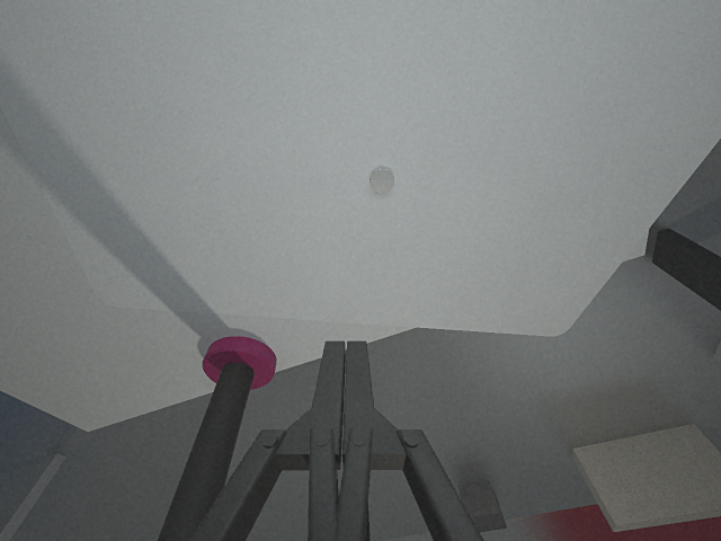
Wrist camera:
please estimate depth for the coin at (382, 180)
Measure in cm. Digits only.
26.3

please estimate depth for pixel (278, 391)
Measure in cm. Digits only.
172.1

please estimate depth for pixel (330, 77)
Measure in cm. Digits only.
21.8

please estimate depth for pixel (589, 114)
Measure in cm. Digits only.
24.0

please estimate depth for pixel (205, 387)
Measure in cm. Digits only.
43.8

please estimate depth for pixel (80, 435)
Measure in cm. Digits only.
192.2

